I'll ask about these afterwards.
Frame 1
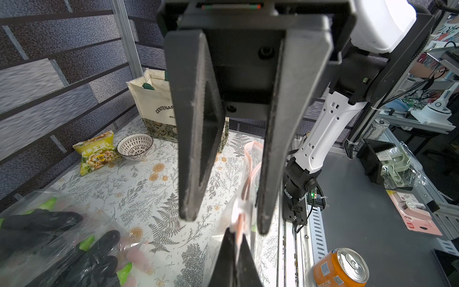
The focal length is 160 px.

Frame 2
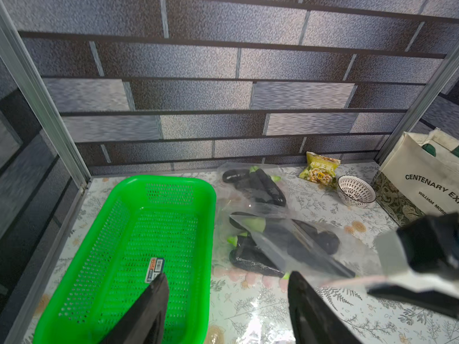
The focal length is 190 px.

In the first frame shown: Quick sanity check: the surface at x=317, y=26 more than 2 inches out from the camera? Yep
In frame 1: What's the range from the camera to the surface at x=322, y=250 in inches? Roughly 16.9 inches from the viewpoint.
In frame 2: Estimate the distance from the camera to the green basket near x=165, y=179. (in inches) The depth is 20.9 inches.
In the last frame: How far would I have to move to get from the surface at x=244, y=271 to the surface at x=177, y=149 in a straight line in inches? Just about 16.3 inches.
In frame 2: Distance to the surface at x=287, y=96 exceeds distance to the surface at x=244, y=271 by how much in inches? That's about 5.9 inches.
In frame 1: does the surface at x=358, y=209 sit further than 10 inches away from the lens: Yep
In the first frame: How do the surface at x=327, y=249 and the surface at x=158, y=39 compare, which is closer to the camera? The nearer one is the surface at x=327, y=249.
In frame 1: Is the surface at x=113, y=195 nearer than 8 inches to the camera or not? Nope
